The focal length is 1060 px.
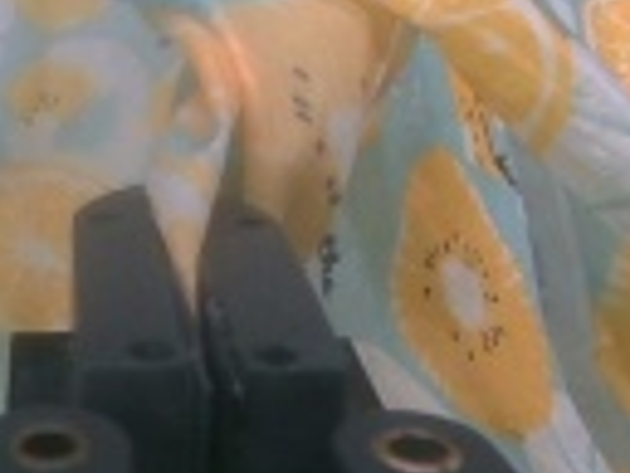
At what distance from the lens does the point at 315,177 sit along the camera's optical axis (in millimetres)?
144

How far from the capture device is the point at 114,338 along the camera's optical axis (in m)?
0.08

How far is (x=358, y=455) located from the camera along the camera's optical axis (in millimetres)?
72

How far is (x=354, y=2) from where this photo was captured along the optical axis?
0.515ft

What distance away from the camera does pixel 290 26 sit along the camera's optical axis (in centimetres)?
15.1

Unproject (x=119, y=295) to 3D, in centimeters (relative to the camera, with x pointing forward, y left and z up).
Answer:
(8.9, 1.7, -0.5)

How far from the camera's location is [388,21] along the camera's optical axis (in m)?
0.16

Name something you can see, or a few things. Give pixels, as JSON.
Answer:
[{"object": "orange-print fabric bag", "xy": [603, 192]}]

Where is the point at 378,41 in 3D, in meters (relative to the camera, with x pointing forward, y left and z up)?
(0.159, -0.008, 0.028)

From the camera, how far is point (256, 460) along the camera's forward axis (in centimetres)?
8.0

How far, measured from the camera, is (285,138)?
0.453ft
